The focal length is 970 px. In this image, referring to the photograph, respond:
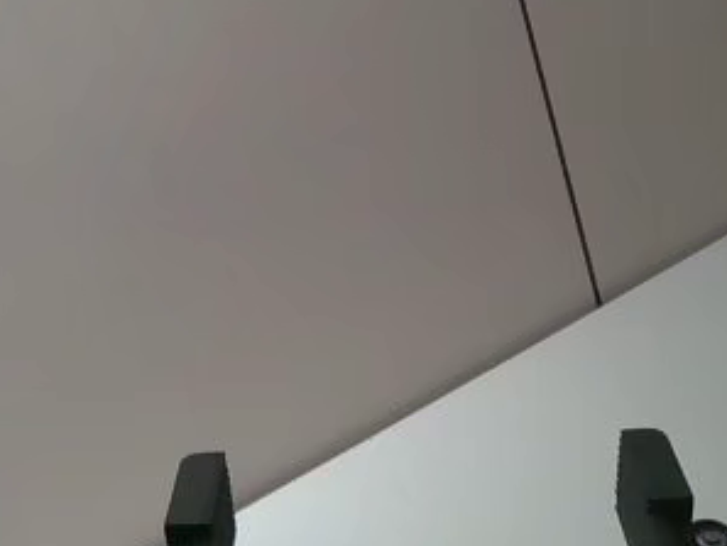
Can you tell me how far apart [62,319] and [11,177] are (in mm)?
88

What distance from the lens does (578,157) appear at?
0.71 metres

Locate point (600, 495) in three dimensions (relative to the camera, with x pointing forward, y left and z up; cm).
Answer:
(53.3, -12.8, -11.9)

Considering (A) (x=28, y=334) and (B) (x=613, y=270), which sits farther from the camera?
(B) (x=613, y=270)

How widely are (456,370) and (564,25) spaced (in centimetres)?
25.9

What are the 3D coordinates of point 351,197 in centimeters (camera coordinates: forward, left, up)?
(63.1, 0.8, 5.1)

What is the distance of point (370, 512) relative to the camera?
0.58 meters

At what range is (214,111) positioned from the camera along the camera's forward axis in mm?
575

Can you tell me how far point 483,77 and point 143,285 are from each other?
10.55 inches

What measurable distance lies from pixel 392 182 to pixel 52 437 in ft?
0.86

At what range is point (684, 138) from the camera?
0.76 metres

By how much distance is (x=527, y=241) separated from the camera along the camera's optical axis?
2.310ft

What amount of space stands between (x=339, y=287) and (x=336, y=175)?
75 mm

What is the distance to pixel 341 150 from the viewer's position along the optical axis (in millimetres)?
619

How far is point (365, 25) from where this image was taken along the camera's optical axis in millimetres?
607

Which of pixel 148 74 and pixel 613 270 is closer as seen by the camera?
pixel 148 74

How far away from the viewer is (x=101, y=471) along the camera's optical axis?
59.6cm

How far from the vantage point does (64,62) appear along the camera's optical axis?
1.734 feet

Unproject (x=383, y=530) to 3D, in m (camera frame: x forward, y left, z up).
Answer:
(0.566, -0.011, -0.144)

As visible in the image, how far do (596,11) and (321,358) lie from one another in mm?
319
